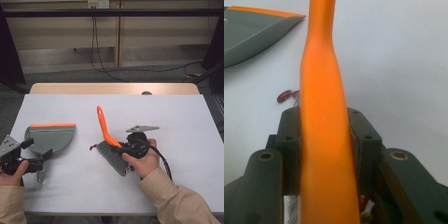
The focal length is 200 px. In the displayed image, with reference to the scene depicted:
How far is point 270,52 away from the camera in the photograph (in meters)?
0.234

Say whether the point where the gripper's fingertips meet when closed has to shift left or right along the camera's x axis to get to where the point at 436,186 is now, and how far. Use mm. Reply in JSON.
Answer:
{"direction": "right", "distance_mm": 37}

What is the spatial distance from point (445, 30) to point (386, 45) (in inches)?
1.92

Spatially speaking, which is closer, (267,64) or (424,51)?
(424,51)

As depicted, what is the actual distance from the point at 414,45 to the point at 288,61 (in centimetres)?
12.2

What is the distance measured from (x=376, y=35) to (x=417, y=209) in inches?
7.34

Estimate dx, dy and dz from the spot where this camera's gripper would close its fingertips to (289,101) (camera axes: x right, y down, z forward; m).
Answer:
(-0.033, -0.016, 0.072)

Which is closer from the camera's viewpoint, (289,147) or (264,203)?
(264,203)

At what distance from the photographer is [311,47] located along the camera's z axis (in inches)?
3.66

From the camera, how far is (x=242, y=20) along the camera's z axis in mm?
293

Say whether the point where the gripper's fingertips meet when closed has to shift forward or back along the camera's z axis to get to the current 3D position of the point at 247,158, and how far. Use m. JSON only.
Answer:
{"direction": "forward", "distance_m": 0.048}

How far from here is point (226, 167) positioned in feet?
0.520

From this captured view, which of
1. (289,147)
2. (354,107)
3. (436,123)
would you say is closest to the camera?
(289,147)

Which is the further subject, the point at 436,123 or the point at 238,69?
the point at 238,69

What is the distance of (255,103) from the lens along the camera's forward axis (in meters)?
0.193

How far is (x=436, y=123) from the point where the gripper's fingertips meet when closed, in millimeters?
82

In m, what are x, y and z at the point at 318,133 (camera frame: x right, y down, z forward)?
(-0.007, 0.009, 0.081)

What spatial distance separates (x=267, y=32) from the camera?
22.2 cm

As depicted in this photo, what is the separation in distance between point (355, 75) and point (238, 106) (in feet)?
0.396

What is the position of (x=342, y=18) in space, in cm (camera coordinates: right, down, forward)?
(0.6, -10.9, 23.9)

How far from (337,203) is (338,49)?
0.169 meters

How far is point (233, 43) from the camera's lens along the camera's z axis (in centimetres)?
26.4

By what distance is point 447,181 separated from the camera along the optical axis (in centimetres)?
12.6

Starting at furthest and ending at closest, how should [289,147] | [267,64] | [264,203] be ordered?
[267,64] > [289,147] > [264,203]

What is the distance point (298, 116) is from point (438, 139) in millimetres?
95

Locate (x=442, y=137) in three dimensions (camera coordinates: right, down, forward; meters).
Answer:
(0.066, 0.016, 0.140)

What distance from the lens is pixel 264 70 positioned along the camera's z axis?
8.59 inches
